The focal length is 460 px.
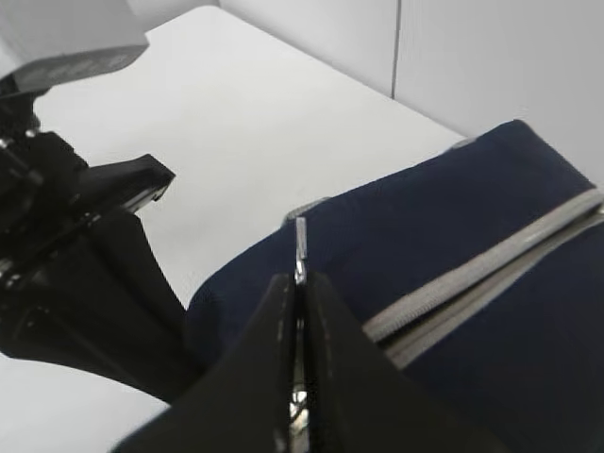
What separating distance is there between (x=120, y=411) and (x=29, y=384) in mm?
95

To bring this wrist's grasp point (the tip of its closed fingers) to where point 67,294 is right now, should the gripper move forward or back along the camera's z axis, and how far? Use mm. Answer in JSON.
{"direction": "forward", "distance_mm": 43}

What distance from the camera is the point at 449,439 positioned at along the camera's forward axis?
0.057m

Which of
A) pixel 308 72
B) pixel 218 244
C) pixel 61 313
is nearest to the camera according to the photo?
pixel 61 313

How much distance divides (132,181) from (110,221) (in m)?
0.044

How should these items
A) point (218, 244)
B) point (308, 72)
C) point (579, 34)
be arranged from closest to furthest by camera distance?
point (579, 34), point (218, 244), point (308, 72)

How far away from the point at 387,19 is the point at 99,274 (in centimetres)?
49.1

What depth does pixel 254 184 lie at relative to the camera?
21.25 inches

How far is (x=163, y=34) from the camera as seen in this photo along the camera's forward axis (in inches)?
31.35

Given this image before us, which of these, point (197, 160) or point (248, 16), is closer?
point (197, 160)

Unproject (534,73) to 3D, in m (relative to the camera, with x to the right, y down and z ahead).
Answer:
(0.220, -0.130, 0.445)

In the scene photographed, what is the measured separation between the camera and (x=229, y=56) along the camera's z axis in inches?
28.56

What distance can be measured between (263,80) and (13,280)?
55.6cm

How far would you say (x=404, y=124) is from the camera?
57.5 cm

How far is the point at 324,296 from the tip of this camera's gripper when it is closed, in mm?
21

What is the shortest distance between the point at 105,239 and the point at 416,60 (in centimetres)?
47.2

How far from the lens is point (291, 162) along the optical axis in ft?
1.823

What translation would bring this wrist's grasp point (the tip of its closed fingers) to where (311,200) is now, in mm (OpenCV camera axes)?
(10, -35, 392)

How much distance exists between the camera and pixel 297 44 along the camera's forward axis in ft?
2.419

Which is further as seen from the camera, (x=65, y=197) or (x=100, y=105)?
(x=100, y=105)

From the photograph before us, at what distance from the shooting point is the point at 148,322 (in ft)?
0.563

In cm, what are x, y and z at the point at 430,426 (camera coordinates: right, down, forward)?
(1.6, 2.8, 6.0)

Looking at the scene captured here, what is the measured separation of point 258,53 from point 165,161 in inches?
9.87

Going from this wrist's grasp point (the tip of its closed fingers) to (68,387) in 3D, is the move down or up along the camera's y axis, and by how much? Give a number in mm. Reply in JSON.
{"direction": "down", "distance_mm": 130}

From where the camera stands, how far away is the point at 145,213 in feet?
1.736

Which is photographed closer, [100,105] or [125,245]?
[125,245]

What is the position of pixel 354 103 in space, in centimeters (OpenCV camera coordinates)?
(6.7, -14.0, 61.4)
